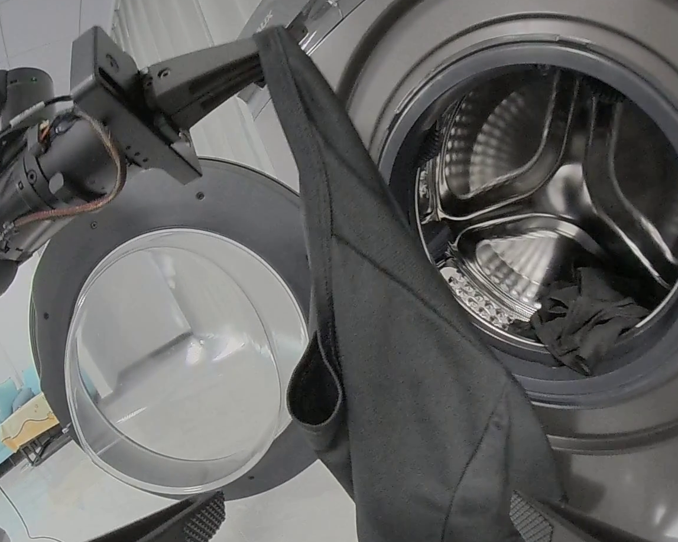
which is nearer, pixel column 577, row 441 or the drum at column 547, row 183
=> pixel column 577, row 441
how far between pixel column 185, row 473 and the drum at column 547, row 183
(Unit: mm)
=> 679 mm
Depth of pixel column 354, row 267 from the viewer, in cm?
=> 14.4 cm
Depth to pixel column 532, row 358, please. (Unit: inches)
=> 12.2 in
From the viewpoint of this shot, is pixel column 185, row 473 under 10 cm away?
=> no
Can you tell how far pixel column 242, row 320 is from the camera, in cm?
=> 31.2 cm
